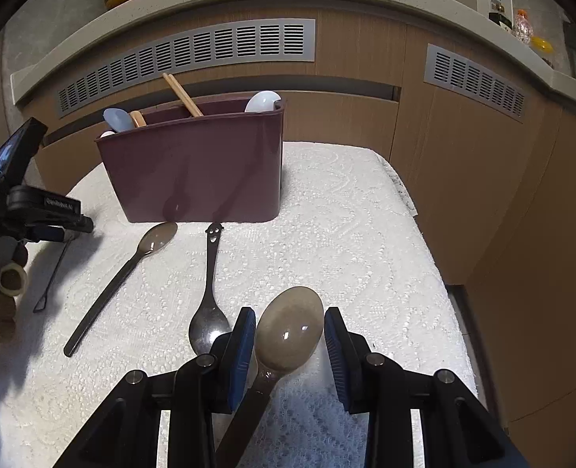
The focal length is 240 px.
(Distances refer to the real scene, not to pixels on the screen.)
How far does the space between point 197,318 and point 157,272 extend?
68mm

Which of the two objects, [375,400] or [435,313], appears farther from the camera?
[435,313]

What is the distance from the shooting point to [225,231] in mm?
222

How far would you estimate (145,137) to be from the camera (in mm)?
170

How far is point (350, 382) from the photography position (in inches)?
2.63

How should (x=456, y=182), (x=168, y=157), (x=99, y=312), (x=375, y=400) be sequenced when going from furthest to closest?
(x=456, y=182) → (x=168, y=157) → (x=99, y=312) → (x=375, y=400)

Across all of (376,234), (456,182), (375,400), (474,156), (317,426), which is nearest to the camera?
(375,400)

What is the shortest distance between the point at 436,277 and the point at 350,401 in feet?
0.528

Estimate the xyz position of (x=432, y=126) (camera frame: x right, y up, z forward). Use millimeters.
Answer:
(269, 208, 366)

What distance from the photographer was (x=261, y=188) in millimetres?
208

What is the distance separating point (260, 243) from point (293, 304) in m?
0.083

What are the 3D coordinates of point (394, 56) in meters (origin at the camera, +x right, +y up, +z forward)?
(0.174, 0.301, 0.295)

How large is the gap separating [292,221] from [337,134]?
0.252m

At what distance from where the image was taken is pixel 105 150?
174 millimetres

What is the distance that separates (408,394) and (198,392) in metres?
0.063

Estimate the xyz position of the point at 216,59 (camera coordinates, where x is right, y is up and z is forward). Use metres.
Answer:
(-0.118, 0.294, 0.316)

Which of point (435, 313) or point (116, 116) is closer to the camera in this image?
point (435, 313)

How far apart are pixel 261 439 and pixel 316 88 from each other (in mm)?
448

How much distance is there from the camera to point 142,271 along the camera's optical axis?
182 millimetres

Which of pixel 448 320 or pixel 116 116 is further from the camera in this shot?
pixel 116 116

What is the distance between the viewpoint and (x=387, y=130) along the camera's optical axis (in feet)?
1.269

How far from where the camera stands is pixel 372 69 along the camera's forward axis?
12.54 inches

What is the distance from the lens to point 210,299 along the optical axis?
15.7 cm
